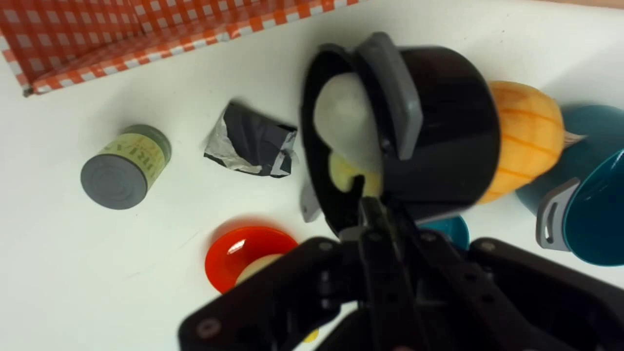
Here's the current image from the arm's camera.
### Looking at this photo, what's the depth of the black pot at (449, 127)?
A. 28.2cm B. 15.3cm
B. 15.3cm

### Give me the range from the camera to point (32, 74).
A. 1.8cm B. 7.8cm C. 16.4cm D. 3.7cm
C. 16.4cm

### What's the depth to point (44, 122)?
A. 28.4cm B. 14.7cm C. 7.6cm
A. 28.4cm

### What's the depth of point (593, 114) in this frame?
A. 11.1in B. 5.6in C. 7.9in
A. 11.1in

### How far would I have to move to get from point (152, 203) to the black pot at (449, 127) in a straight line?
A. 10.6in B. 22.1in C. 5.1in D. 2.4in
A. 10.6in

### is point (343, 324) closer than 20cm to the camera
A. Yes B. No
A. Yes

